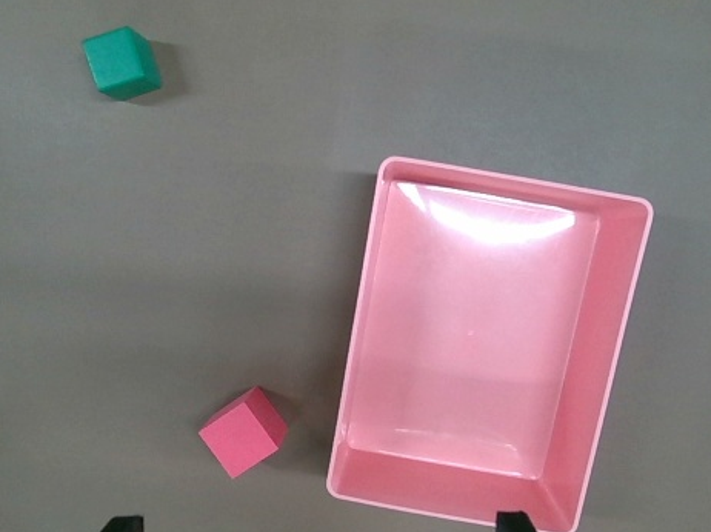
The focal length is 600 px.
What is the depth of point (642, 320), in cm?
61.8
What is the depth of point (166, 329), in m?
0.650
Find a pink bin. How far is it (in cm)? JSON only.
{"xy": [499, 277], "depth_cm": 61.8}
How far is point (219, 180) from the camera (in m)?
0.622
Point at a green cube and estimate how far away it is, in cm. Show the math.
Location: (119, 54)
Endpoints: (92, 74), (153, 53)
Size in the image = √((153 − 92)² + (74 − 53)²) = 65 px
Actual size ≈ 6.3 cm
Depth = focal length × actual size ÷ size in the image = 600 × 6.3 ÷ 65 = 58.2 cm
